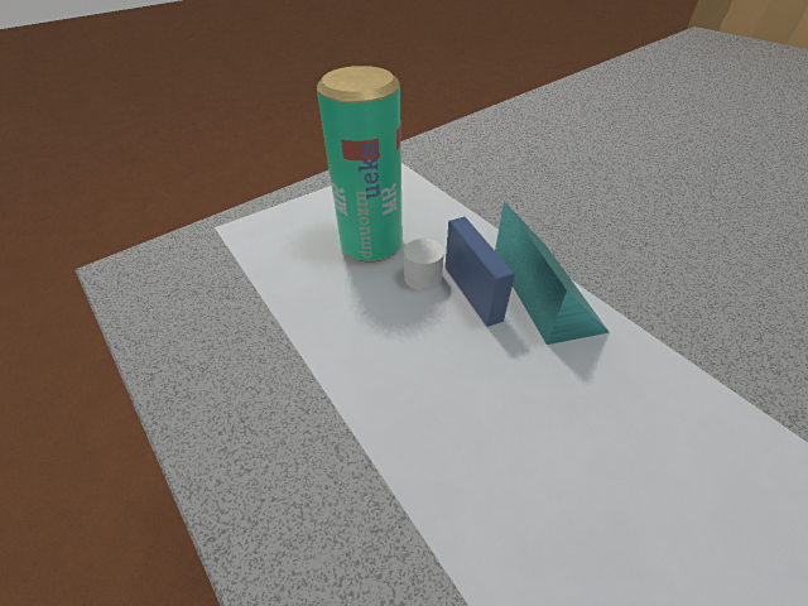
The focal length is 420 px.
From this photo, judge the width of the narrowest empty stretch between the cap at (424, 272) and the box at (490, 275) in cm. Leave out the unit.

0.6

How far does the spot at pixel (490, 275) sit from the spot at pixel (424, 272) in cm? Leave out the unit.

5.7

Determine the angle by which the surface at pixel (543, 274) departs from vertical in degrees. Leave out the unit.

0

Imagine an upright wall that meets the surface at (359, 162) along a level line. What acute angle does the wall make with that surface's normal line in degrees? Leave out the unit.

90

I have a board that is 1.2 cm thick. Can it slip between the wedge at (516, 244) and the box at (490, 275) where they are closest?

Yes

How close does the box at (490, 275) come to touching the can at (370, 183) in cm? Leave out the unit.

4.2

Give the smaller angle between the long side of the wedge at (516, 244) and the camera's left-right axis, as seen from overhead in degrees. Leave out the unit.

77

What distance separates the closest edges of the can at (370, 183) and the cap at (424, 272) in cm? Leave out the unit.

1.9

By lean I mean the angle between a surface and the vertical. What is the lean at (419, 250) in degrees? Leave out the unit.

90

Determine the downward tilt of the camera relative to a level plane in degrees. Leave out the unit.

46

